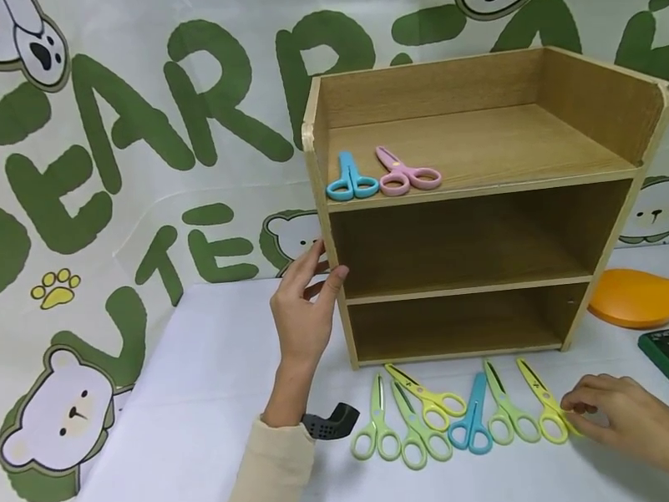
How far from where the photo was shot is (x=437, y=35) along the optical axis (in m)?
0.526

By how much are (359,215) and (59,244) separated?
1.342 ft

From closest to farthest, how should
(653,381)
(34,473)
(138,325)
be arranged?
(34,473) → (653,381) → (138,325)

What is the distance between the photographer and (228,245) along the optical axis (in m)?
0.764

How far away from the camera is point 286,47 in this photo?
1.764ft

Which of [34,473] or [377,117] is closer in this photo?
[34,473]

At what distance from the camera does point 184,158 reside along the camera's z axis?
651 mm

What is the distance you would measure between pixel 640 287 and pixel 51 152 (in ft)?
2.788

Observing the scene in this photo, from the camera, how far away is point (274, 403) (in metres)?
0.388

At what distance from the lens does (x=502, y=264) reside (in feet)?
1.641

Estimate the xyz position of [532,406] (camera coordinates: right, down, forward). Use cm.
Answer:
(25.8, 22.5, 48.6)

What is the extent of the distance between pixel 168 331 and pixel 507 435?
0.586 m

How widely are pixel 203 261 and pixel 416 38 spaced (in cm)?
57.1

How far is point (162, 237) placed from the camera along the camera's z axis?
0.699m

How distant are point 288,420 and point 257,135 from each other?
0.462 meters

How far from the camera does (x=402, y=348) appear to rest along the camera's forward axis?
56.8 centimetres

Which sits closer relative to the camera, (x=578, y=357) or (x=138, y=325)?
(x=578, y=357)

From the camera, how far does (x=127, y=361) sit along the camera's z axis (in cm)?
64.5

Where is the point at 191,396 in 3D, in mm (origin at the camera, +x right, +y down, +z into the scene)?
(-216, 244, 581)

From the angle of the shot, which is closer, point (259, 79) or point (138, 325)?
point (259, 79)

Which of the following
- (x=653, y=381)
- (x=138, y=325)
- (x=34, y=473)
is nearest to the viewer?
(x=34, y=473)

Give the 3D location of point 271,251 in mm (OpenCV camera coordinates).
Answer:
(-122, 3, 760)

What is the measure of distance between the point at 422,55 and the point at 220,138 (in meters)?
0.327
